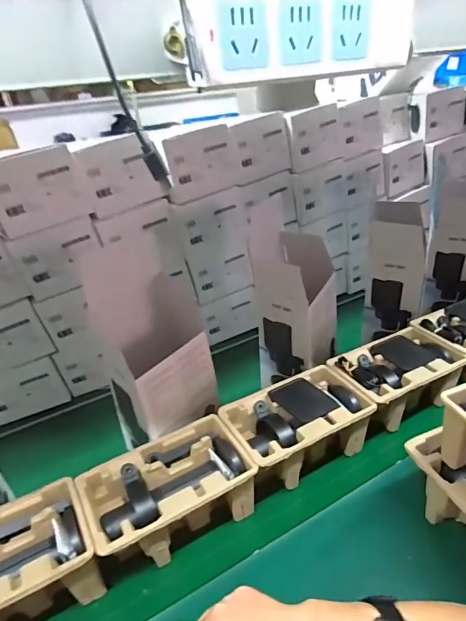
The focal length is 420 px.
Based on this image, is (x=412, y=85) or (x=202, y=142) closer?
(x=202, y=142)

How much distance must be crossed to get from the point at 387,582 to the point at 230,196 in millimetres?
762

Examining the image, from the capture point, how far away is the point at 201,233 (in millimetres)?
924

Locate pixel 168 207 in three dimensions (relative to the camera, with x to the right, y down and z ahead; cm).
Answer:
(-12.2, -19.5, 88.0)

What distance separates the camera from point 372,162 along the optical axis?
1132 mm

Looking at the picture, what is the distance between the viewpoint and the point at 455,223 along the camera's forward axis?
0.947 m

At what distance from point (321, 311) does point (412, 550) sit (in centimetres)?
41.3

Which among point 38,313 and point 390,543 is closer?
point 390,543

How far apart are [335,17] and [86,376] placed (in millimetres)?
802

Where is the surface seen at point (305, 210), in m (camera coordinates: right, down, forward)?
(0.183, -0.233, 1.046)

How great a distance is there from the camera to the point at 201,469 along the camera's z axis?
61.1cm

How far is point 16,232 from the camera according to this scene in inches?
29.77

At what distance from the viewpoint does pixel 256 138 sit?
942 millimetres

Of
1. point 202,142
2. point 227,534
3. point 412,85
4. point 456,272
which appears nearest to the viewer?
point 227,534

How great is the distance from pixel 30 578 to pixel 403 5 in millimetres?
648

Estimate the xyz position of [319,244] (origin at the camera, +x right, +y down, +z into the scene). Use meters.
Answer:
(0.170, -0.119, 0.811)

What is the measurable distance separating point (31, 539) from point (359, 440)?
50.8 cm

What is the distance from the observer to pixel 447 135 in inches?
47.98

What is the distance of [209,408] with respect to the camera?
722 mm

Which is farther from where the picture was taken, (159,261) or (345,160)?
(345,160)

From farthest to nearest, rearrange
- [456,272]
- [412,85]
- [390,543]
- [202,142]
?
[412,85], [456,272], [202,142], [390,543]

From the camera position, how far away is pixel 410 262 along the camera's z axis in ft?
2.761

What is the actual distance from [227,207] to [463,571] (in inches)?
30.53
